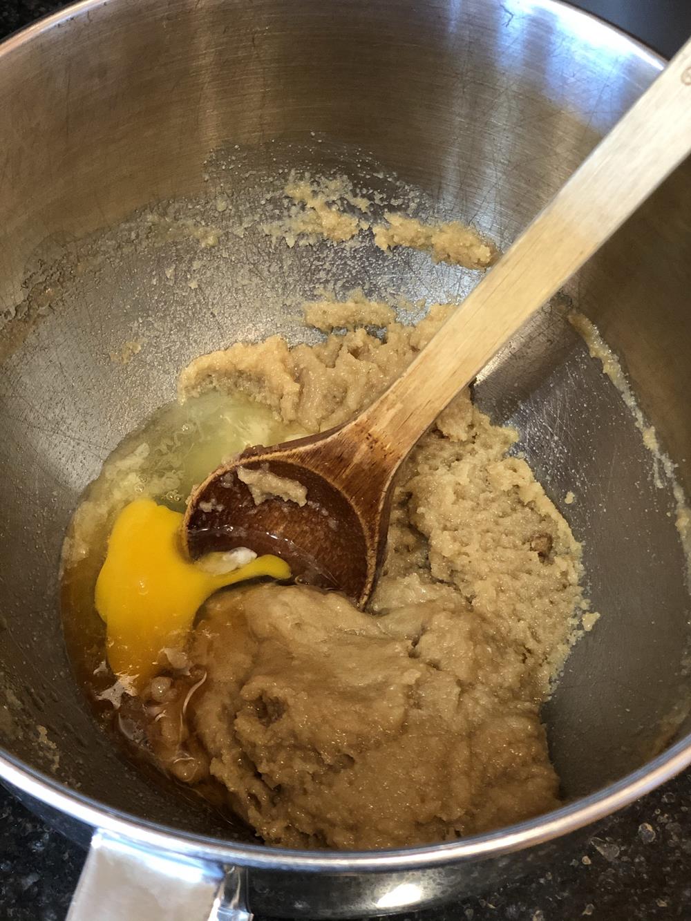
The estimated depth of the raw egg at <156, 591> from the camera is 348 mm.
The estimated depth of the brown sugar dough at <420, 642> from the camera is 326 mm.
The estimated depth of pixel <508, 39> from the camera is 326 mm.
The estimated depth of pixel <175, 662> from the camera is 334 mm.
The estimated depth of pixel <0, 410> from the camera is 331 mm.
